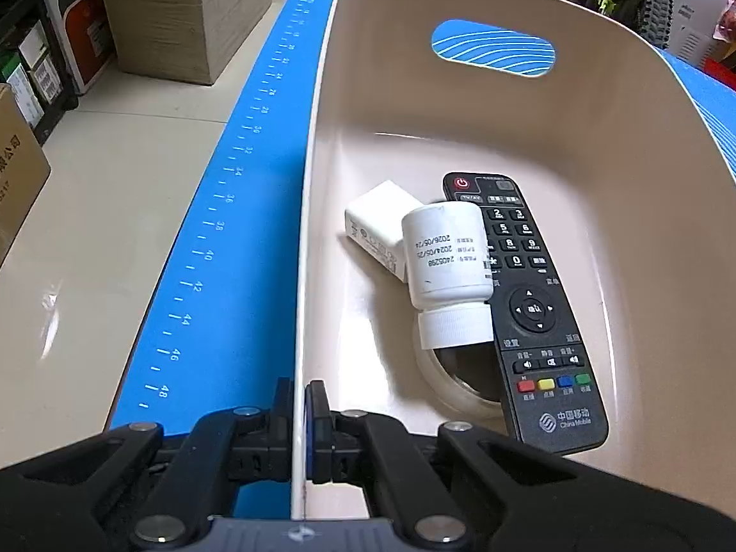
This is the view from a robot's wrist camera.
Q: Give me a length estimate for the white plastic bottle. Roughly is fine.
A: approx. 6 centimetres
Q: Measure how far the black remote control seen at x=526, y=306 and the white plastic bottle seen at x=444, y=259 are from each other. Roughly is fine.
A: approx. 5 centimetres
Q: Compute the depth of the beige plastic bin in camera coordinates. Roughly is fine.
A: approx. 19 centimetres
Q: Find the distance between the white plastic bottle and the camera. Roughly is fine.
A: approx. 19 centimetres
